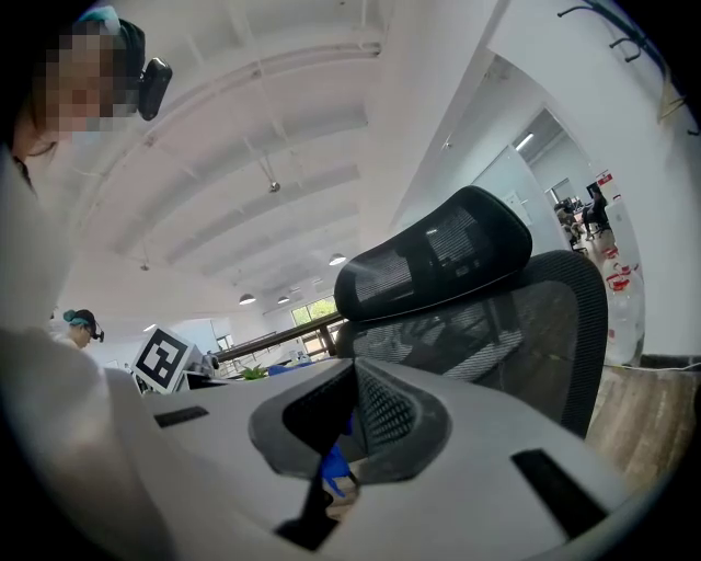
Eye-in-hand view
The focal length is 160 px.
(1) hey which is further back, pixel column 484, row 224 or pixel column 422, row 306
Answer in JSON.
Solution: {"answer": "pixel column 422, row 306"}
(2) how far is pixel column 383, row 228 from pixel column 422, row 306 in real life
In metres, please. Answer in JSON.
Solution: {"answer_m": 3.61}
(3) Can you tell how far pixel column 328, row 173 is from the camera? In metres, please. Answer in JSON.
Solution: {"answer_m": 3.14}
